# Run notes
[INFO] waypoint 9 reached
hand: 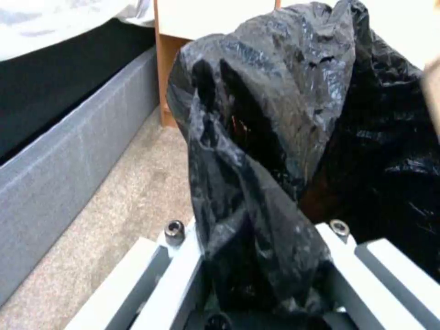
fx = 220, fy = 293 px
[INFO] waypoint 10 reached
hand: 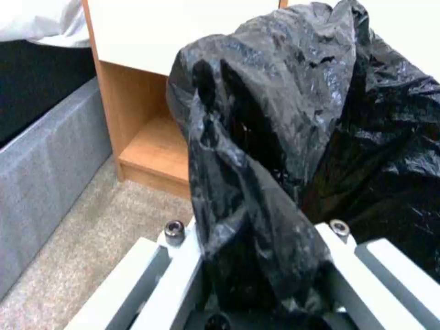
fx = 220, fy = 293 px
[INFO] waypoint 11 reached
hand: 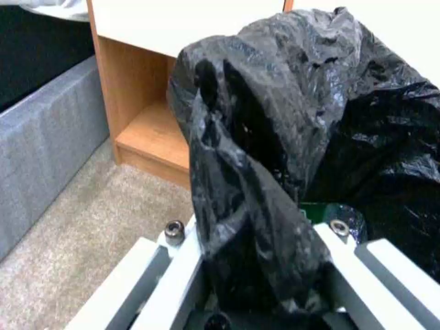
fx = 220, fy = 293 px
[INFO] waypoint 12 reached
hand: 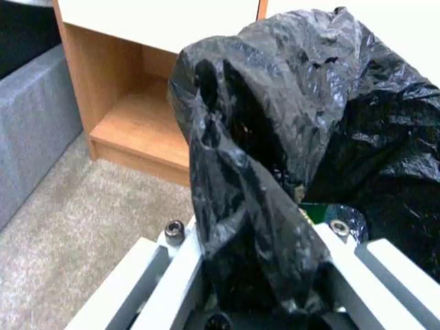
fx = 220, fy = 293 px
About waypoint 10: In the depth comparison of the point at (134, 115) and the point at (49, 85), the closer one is the point at (49, 85).
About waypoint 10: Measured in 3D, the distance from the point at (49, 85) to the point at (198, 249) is 23.0 in.
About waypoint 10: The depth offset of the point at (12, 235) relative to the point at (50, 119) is -3.0 in.
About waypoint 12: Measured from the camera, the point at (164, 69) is 29.6 in away.
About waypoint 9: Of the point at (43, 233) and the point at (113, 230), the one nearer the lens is the point at (43, 233).
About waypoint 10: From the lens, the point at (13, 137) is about 17.8 in away.
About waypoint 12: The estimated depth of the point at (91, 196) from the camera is 21.4 in.
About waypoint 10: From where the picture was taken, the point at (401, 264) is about 3.1 in away.
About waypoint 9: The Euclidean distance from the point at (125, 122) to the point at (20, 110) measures 12.8 in.
